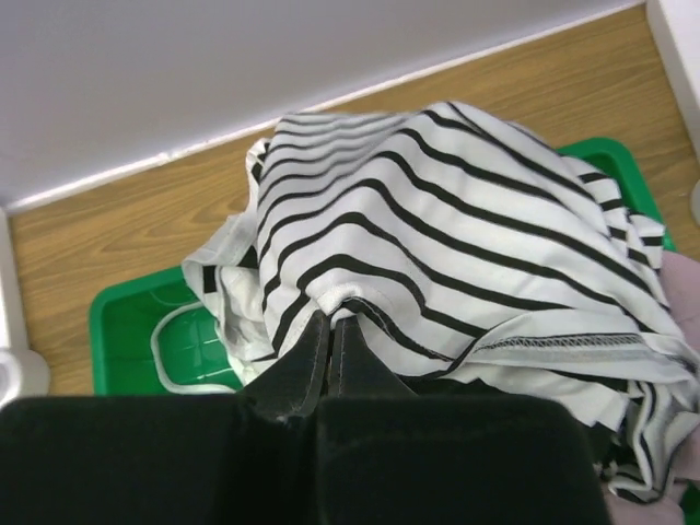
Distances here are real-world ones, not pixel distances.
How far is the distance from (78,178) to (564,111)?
439mm

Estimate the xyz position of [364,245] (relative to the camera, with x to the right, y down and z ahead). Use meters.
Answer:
(0.004, -0.007, 0.162)

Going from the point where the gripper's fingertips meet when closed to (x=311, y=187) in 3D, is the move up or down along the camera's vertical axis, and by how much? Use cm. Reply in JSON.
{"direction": "up", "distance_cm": 5.4}

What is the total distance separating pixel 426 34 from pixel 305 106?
0.117m

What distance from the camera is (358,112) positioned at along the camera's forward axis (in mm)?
369

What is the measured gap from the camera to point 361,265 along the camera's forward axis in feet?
0.509

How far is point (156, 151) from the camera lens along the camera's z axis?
39.7cm

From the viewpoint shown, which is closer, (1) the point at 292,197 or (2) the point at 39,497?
(2) the point at 39,497

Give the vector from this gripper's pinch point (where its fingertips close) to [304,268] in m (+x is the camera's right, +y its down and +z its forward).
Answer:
(-0.012, -0.018, 0.009)

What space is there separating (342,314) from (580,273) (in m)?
0.113

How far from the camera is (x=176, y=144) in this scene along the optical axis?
394 mm

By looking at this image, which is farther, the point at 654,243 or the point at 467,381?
the point at 654,243

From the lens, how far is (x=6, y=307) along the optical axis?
370 mm

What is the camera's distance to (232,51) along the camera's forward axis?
0.314 m

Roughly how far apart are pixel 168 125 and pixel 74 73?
0.079 m

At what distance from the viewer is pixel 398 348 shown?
153 mm

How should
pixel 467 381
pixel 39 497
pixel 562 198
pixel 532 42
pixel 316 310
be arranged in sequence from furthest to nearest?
pixel 532 42
pixel 562 198
pixel 467 381
pixel 316 310
pixel 39 497

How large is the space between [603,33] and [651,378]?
0.294m

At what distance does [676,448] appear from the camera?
201 mm

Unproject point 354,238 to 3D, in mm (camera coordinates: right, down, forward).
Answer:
(1, -10, 162)

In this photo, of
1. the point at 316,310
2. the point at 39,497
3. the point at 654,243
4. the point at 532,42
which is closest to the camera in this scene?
the point at 39,497

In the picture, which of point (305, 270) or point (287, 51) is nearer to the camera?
point (305, 270)

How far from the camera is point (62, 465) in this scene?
0.031 m

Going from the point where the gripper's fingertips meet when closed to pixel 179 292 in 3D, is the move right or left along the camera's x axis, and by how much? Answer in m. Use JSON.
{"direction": "left", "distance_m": 0.121}

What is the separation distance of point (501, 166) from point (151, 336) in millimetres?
288

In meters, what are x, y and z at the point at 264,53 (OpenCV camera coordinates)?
(-0.067, -0.160, 0.321)

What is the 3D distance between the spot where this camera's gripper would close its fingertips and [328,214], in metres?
0.046
